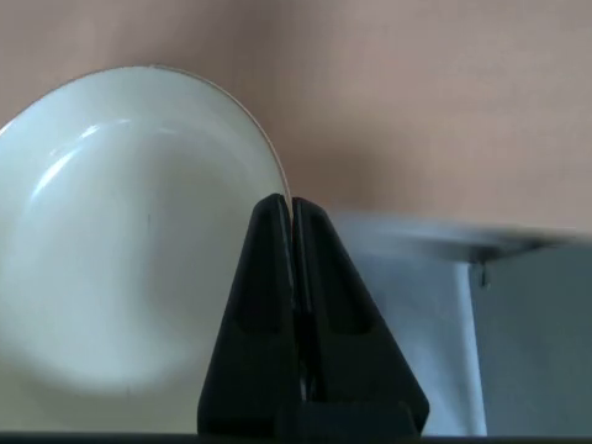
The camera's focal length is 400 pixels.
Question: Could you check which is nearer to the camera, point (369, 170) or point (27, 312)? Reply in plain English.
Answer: Between point (369, 170) and point (27, 312), the one closer to the camera is point (27, 312).

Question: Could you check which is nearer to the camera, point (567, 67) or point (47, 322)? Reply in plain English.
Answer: Between point (567, 67) and point (47, 322), the one closer to the camera is point (47, 322).

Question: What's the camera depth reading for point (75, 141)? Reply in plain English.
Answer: The scene depth at point (75, 141) is 17.1 cm.

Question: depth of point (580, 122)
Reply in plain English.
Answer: Seen from the camera, point (580, 122) lies at a depth of 19.1 cm.

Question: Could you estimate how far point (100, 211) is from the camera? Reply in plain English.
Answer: Looking through the camera, point (100, 211) is about 16.9 cm away.

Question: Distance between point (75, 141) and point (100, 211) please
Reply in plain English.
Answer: Measured point to point, point (75, 141) and point (100, 211) are 3.4 cm apart.

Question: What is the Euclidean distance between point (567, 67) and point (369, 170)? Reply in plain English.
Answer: The distance from point (567, 67) to point (369, 170) is 10.1 cm.

